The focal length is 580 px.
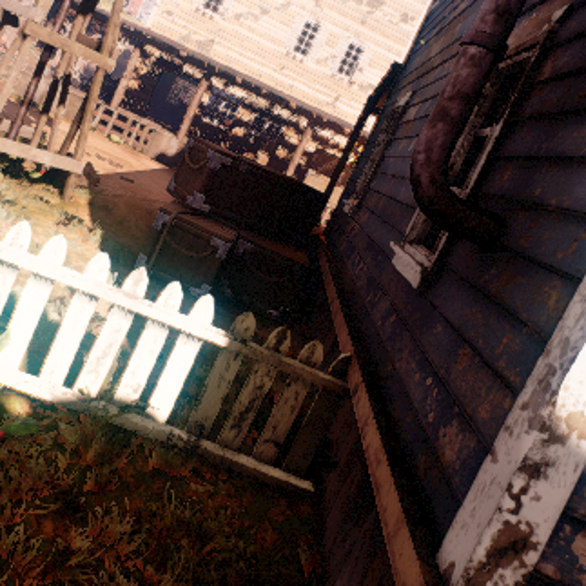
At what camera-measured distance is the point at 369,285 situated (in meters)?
4.89

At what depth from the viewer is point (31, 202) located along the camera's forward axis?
7623 millimetres

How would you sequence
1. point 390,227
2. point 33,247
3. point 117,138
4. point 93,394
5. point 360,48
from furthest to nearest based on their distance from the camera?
point 360,48 > point 117,138 > point 33,247 > point 390,227 > point 93,394

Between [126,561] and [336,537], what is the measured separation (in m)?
1.18

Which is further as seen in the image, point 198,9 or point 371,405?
point 198,9

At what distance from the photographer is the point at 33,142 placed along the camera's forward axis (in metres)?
9.27

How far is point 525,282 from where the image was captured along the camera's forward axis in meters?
2.33

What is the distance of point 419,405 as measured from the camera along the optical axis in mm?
2835

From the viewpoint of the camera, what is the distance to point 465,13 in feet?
19.2

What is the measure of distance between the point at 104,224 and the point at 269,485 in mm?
5544

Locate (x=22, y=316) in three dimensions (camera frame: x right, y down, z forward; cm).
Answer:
(-169, 13, 356)

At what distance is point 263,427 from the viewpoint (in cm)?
424

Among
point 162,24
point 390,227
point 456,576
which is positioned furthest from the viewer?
point 162,24

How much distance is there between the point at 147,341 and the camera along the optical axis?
3760 millimetres

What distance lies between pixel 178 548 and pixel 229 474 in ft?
2.60

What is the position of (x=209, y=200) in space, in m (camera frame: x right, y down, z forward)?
(-1.13, -1.26, 7.60)

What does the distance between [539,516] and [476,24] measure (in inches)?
76.3

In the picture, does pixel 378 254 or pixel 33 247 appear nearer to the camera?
pixel 378 254

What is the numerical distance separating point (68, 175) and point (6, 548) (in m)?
7.74

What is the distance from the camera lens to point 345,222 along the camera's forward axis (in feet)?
25.7

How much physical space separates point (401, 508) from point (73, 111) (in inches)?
743

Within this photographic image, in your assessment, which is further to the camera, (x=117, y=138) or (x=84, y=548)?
(x=117, y=138)

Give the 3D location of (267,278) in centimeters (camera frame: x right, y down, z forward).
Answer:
(-36, -24, 773)
